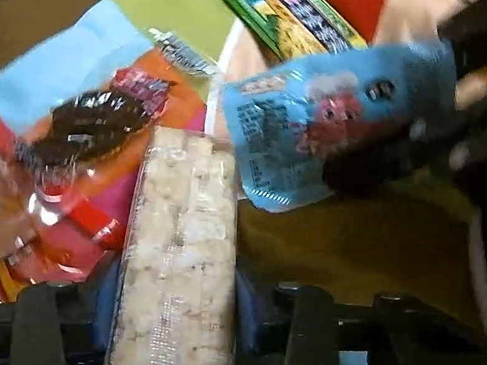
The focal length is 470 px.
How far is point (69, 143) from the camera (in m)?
0.184
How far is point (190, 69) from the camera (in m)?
0.236
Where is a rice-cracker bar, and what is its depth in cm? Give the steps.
Location: (178, 255)
Opposite edges: (122, 258), (235, 266)
Apparent span = √((235 - 122)² + (266 - 258)²) = 113 px
Physical span ≈ 3.4 cm
Depth = focal length × physical span / apparent span = 470 × 3.4 / 113 = 14.1 cm
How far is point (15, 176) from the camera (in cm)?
16.9
